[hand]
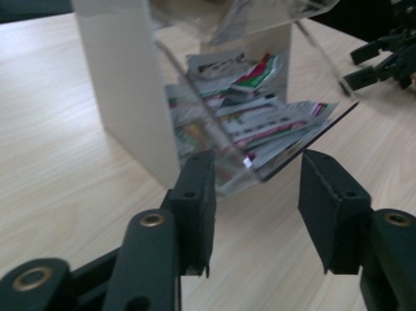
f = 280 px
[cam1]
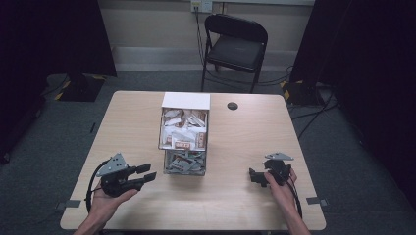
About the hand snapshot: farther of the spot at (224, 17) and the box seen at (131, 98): The box seen at (131, 98)
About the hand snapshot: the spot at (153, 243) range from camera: 2.4 inches
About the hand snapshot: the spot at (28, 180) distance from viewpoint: 9.2 inches
